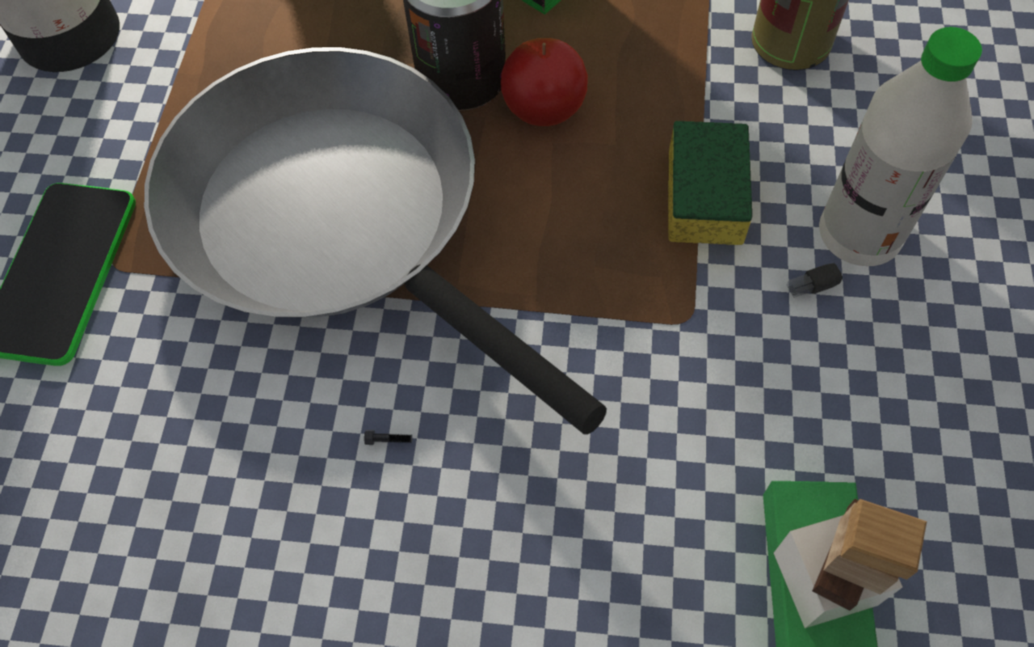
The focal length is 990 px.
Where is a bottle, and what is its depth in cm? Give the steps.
Pixel: (901, 152)
Endpoints: (862, 120), (947, 169)
Size in the image = sqrt((947 - 862)^2 + (169 - 120)^2) = 98 px
Real size: about 6.1 cm
Distance = focal length * real size / size in the image = 990 * 6.1 / 98 = 61.6 cm
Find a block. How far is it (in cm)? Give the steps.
Pixel: (884, 539)
Endpoints: (875, 568), (894, 510)
Size in the image = sqrt((894 - 875)^2 + (568 - 510)^2) = 61 px
Real size: about 3.0 cm
Distance = focal length * real size / size in the image = 990 * 3.0 / 61 = 48.7 cm
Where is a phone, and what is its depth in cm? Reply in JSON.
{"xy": [60, 271], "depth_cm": 72.9}
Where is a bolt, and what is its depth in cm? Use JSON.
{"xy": [385, 437], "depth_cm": 66.3}
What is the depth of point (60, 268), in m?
0.731
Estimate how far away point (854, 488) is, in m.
0.613
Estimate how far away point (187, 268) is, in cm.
69.6
